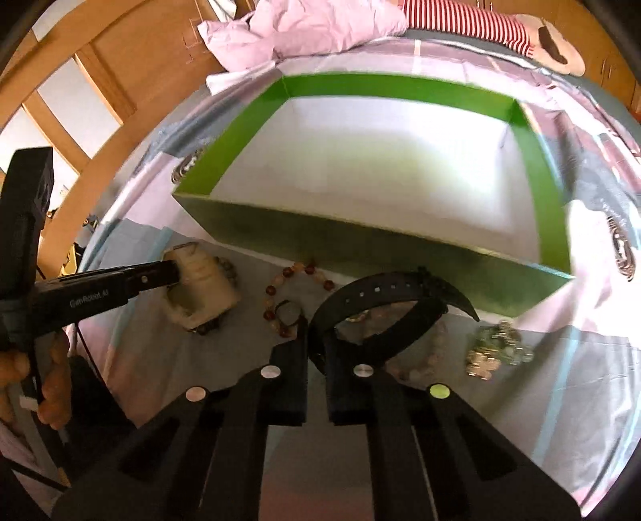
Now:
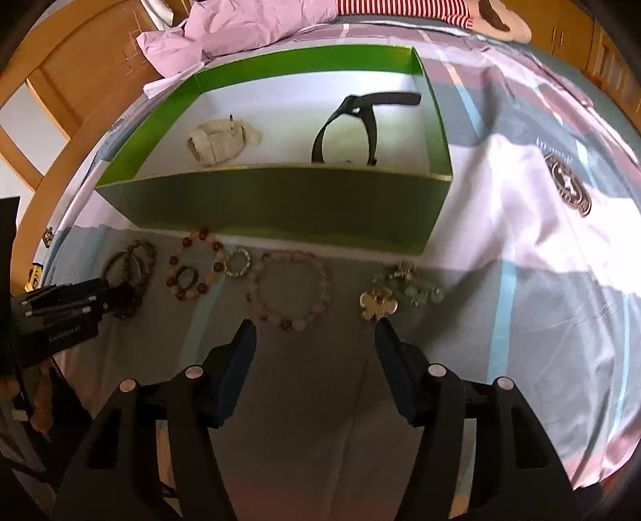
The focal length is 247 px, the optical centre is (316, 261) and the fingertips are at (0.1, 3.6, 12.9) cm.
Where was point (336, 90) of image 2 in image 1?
[429, 124]
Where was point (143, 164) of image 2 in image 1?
[226, 171]
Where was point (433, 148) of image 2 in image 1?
[551, 236]
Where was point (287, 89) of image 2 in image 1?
[378, 113]
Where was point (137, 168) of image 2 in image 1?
[220, 176]
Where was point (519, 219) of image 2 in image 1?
[585, 286]
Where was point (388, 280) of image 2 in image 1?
[491, 339]
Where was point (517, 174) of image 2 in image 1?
[589, 242]
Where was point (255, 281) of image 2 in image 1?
[373, 328]
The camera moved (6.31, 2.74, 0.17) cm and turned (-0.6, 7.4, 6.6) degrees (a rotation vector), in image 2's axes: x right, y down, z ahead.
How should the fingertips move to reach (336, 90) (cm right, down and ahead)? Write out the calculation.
In image 1: (429, 124)
Lens distortion: too large to triangulate
Estimated depth ≈ 23.1 cm
Right of the camera ≈ 2.2 cm
Down from the camera ≈ -19.3 cm
From the fingertips = (right, down, depth) - fingertips = (2.2, -19.3, 23.1) - (0.1, 3.6, 12.9) = (2.1, -22.9, 10.2) cm
Between the fingers? no
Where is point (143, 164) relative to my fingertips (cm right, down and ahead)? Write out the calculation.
In image 1: (226, 171)
Lens distortion: too large to triangulate
Estimated depth ≈ 20.1 cm
Right of the camera ≈ -18.5 cm
Down from the camera ≈ -10.3 cm
From the fingertips = (right, down, depth) - fingertips = (-18.5, -10.3, 20.1) - (0.1, 3.6, 12.9) = (-18.6, -13.9, 7.2) cm
Between the fingers? no
